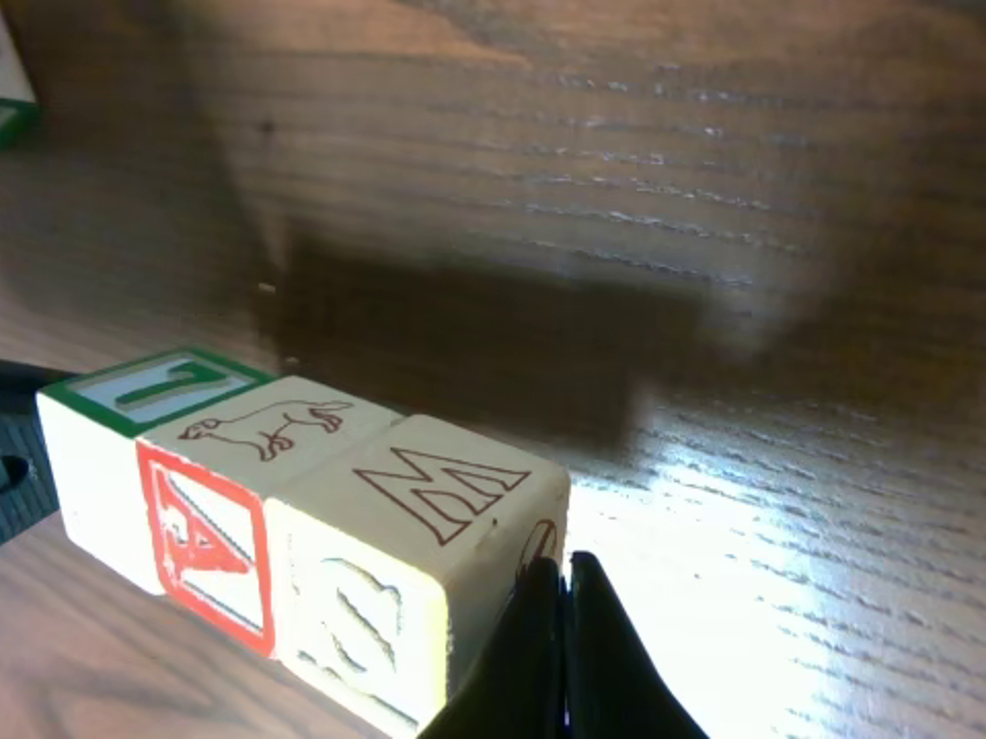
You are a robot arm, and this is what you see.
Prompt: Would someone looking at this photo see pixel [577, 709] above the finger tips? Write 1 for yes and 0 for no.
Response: 0

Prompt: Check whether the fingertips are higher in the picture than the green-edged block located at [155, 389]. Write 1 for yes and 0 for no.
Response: 0

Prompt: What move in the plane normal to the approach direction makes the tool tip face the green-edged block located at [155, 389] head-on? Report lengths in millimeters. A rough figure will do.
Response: left 69 millimetres / up 20 millimetres

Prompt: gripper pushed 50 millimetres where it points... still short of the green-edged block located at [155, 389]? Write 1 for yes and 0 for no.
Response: 0

